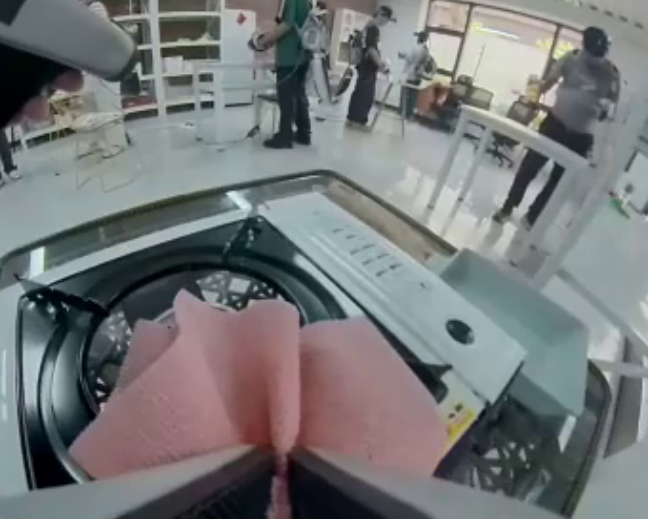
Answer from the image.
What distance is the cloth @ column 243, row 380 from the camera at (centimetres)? 11 cm.
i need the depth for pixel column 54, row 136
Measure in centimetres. 266 cm.
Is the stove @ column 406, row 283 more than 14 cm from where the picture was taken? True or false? True.
